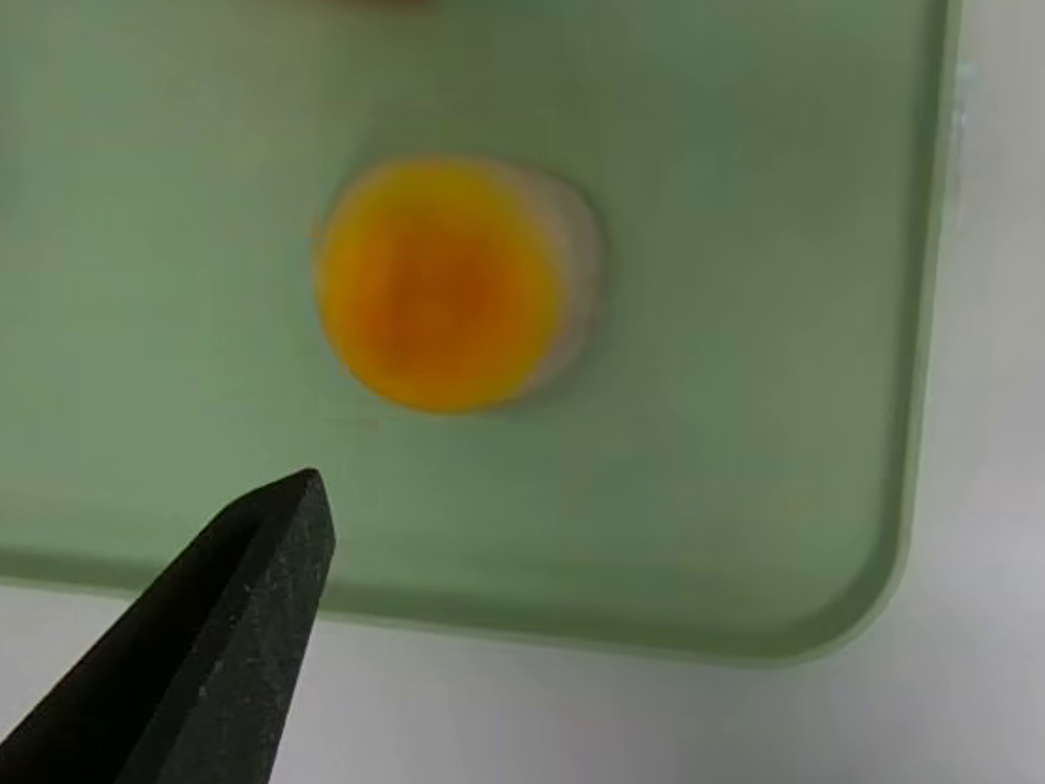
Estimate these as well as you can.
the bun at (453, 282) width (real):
63 millimetres
